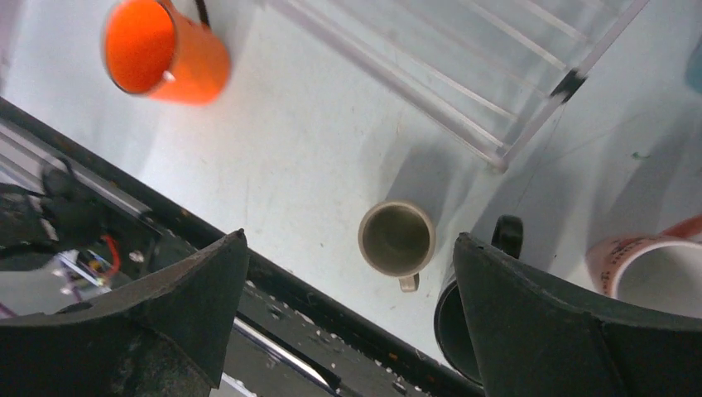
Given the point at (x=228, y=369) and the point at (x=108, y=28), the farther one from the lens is the point at (x=228, y=369).
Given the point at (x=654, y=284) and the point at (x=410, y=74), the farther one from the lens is the point at (x=410, y=74).
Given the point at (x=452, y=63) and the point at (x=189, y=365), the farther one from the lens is the point at (x=452, y=63).
